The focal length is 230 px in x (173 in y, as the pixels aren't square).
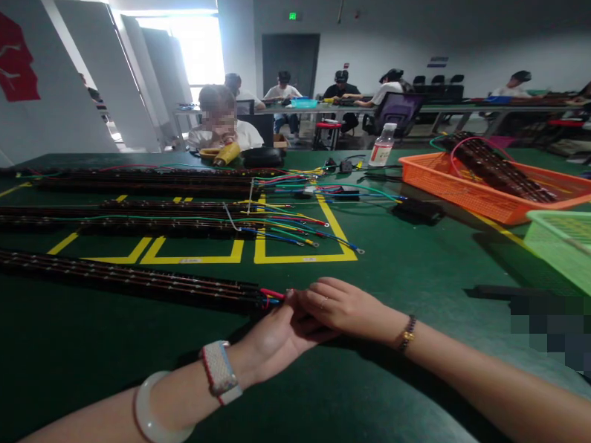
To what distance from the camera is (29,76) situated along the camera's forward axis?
38.33 inches

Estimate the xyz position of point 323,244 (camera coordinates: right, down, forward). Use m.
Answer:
(0.056, 0.063, 0.503)

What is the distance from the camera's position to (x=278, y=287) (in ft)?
1.29

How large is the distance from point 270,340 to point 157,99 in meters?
3.77

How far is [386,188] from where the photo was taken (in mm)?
784

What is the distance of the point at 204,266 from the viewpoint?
16.75 inches

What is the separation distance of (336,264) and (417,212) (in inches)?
11.93

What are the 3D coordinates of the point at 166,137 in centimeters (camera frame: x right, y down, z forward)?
(-186.7, -162.0, 310.0)

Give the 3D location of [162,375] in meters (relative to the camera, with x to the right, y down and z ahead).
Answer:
(-0.140, 0.213, 0.239)

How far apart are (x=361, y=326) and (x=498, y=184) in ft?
2.41

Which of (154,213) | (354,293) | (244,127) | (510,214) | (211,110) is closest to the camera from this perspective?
(354,293)

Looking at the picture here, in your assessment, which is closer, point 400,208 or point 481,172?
point 400,208

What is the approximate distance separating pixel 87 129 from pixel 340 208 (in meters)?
1.71

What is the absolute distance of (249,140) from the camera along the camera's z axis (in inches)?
50.10

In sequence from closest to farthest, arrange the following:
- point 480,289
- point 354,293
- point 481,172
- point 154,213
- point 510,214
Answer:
point 354,293 → point 480,289 → point 154,213 → point 510,214 → point 481,172

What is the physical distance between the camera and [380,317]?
0.970ft

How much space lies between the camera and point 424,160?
0.81 metres

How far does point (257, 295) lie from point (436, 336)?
22.2cm

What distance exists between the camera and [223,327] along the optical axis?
0.34m

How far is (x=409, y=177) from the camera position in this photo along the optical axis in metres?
0.79

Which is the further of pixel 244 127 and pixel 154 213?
pixel 244 127

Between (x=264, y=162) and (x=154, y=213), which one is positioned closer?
(x=154, y=213)

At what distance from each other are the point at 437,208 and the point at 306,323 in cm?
48.4
